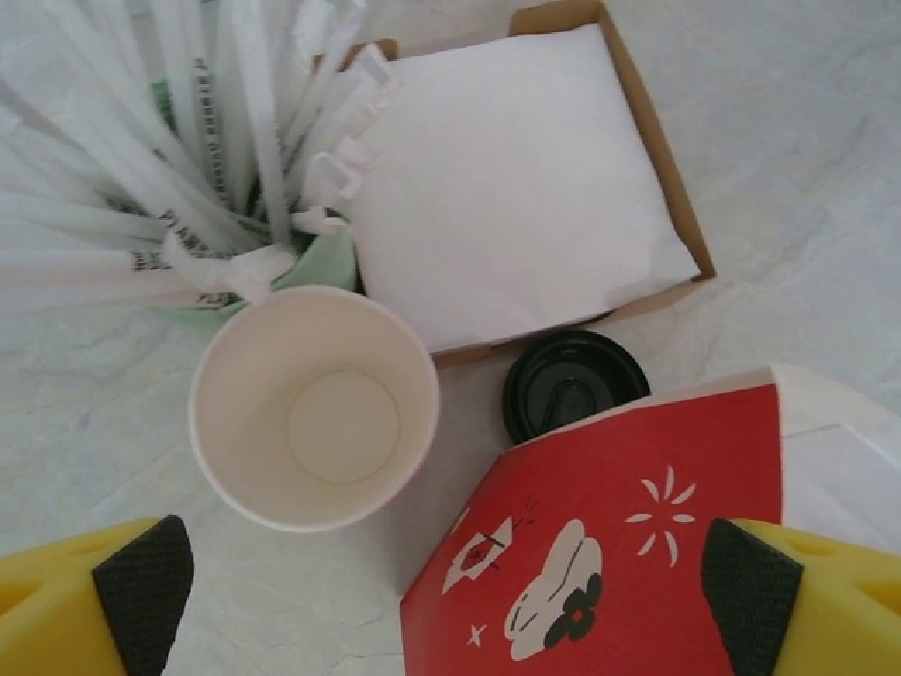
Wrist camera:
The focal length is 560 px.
Q: how far do the fingers have to go forward to get to the empty cup at pixel (311, 407)
Use centimetres. Digits only.
A: 18.6
Q: Camera view: the empty cup at pixel (311, 407) left or right of the gripper?
A: left
